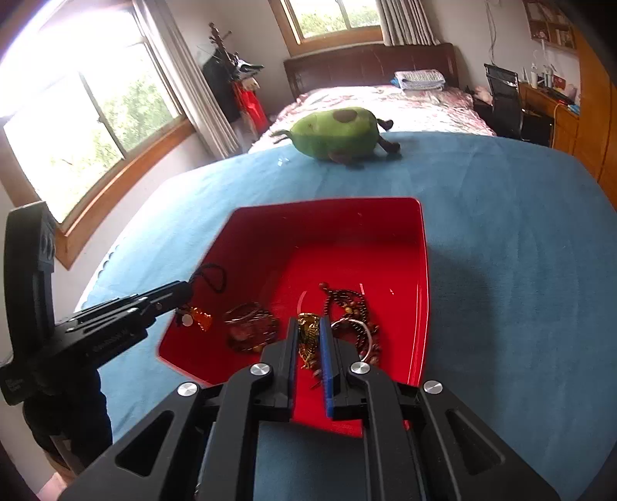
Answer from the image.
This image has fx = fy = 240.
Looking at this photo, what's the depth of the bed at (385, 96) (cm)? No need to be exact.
Approximately 161 cm.
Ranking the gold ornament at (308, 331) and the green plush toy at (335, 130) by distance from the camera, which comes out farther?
It would be the green plush toy.
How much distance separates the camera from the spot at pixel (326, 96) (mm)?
It's about 1870 mm away.
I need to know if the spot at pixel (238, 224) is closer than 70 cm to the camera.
yes
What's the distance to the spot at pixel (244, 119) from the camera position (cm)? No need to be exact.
The spot at pixel (244, 119) sits about 200 cm away.
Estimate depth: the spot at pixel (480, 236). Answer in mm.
Somewhere near 253 mm.
